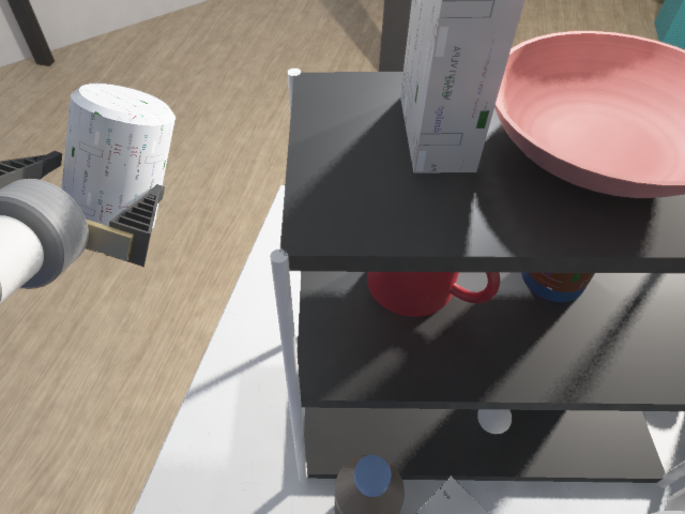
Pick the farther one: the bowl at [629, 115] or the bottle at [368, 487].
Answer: the bottle
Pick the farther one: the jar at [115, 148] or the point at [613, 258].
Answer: the jar at [115, 148]
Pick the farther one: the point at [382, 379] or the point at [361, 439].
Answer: the point at [361, 439]
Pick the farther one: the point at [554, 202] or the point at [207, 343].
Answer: the point at [207, 343]
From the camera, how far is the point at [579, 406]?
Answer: 44.4 cm
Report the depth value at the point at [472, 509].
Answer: 50.1 cm
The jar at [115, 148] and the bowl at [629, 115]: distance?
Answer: 39.2 cm
